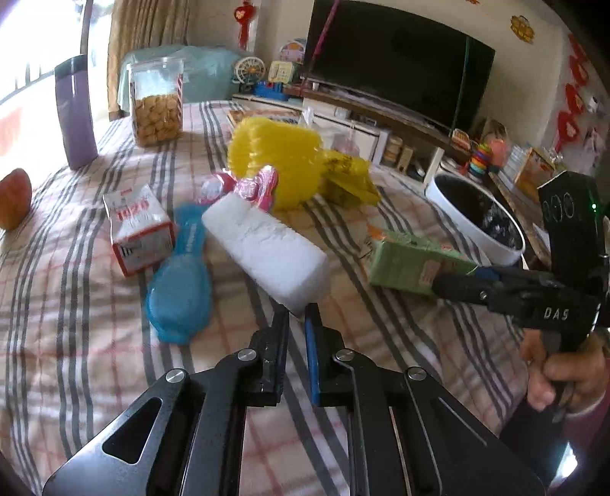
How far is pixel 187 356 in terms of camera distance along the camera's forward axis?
0.402 feet

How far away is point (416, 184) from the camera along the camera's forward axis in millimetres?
1268

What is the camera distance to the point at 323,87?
1.350m

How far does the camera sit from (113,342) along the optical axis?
0.113 m

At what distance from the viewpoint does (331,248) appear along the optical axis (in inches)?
7.96

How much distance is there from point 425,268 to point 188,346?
0.164 metres

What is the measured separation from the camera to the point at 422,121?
1.169m

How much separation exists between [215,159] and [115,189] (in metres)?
0.140

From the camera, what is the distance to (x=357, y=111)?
1.223 metres

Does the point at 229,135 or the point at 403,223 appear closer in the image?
the point at 403,223

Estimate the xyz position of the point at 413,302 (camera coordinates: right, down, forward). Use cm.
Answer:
(9.8, 4.2, 17.1)

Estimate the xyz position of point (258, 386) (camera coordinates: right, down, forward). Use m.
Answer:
(-0.012, 0.044, 0.067)

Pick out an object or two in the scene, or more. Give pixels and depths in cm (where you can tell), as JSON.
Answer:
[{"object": "black liner", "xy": [477, 221]}, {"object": "yellow wrapper", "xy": [347, 179], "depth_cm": 20.8}, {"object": "red-and-white small box", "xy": [137, 229], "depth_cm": 13.3}, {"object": "white foam block", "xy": [267, 248], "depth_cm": 11.0}, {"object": "purple tumbler", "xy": [74, 111]}, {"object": "orange fruit", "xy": [13, 198]}]

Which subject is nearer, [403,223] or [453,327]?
[453,327]

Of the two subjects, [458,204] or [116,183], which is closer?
[116,183]

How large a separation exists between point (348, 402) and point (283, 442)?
0.069 meters

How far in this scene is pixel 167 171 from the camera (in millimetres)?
257

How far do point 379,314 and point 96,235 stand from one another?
0.815ft
